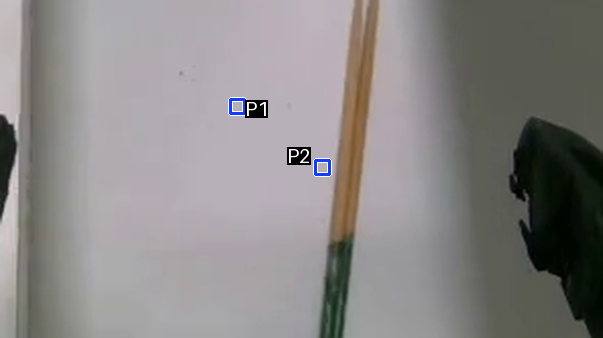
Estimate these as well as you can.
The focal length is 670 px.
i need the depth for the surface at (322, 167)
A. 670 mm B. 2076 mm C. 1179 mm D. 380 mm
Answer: D.
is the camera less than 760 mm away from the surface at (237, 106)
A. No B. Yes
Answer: B.
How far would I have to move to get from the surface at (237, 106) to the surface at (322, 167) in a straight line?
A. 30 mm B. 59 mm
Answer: B.
